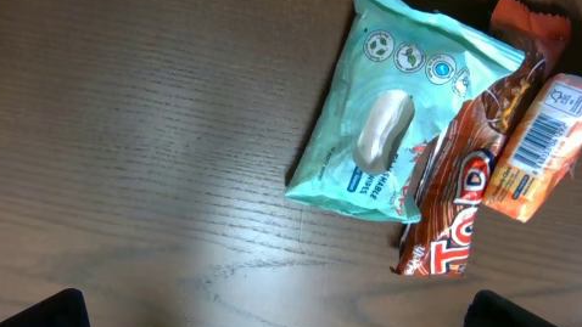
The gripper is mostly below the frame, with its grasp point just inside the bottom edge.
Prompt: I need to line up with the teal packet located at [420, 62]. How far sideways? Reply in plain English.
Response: I need to move sideways to line up with the teal packet located at [420, 62], and the move is 6.6 cm right.

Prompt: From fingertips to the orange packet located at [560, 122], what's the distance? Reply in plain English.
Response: Distance from the fingertips to the orange packet located at [560, 122]: 19.0 cm.

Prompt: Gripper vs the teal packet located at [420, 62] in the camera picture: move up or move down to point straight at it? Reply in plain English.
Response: In the camera picture, the vertical way to aim at the teal packet located at [420, 62] is up.

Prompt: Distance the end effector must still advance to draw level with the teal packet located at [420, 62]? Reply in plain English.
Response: The fingertips would draw level with the teal packet located at [420, 62] after a forward move of 11.2 cm.

